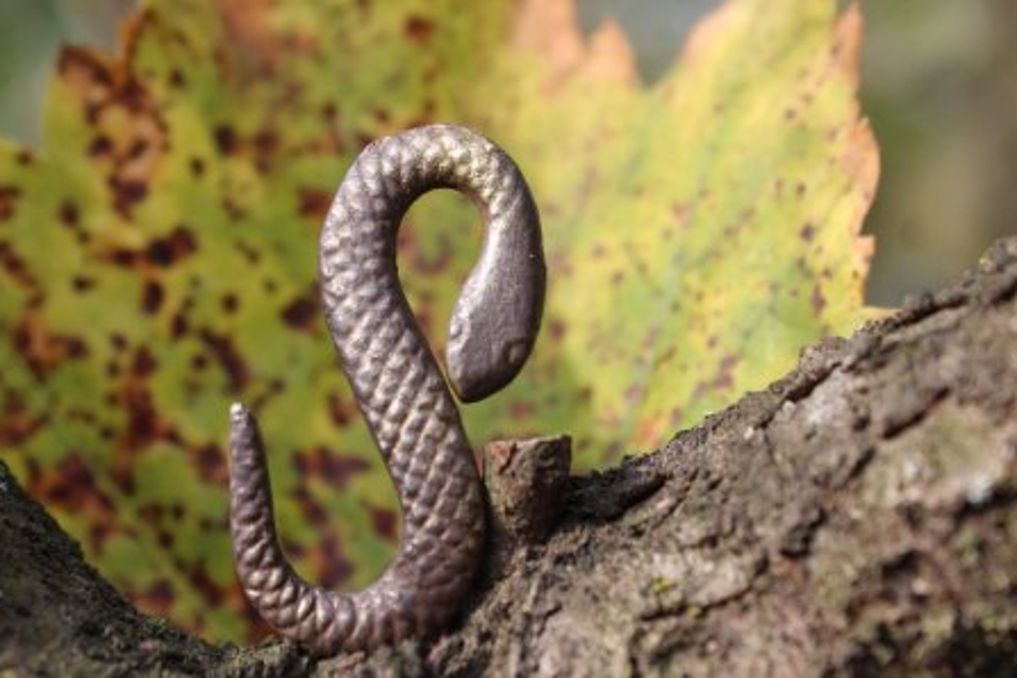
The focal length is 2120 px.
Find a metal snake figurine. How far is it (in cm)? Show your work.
Location: (403, 390)
Endpoints: (335, 649), (467, 130)
Apparent size = √((467 - 335)² + (649 - 130)²) = 536 px
True size ≈ 4.1 cm
Distance = focal length × true size / apparent size = 2120 × 4.1 / 536 = 16.2 cm
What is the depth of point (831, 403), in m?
0.145
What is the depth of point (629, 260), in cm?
21.4
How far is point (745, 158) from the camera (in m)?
0.203
